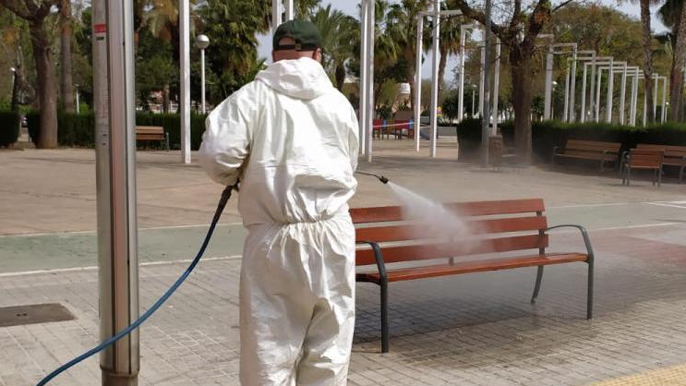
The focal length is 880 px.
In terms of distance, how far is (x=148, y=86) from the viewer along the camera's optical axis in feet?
198

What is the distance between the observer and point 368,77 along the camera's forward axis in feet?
79.8

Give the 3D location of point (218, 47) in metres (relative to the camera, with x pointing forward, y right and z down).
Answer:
(54.60, -7.59, -8.86)

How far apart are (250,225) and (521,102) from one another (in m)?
22.3

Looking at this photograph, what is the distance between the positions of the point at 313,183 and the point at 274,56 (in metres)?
0.58

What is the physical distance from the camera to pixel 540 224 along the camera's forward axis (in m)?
6.82

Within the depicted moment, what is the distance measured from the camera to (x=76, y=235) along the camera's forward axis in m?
9.95

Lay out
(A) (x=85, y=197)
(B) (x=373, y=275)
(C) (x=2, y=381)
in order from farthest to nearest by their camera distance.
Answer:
1. (A) (x=85, y=197)
2. (B) (x=373, y=275)
3. (C) (x=2, y=381)

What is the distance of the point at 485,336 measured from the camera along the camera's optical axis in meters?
6.09

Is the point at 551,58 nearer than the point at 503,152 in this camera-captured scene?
No

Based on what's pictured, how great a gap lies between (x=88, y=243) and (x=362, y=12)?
747 inches

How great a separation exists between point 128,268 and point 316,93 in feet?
4.51

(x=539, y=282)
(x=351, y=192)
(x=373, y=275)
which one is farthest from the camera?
(x=539, y=282)

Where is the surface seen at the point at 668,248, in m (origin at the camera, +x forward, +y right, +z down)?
(10.07, 3.77, 0.64)

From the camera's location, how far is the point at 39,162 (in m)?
21.8

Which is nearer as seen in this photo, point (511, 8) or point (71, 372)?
point (71, 372)

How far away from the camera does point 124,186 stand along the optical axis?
4.25 meters

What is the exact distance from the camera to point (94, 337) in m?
5.71

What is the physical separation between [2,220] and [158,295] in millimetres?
4901

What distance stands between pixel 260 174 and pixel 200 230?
7.42 metres

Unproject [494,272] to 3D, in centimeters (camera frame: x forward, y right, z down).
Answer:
(876, 151, 80)

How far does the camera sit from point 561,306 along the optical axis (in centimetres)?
709
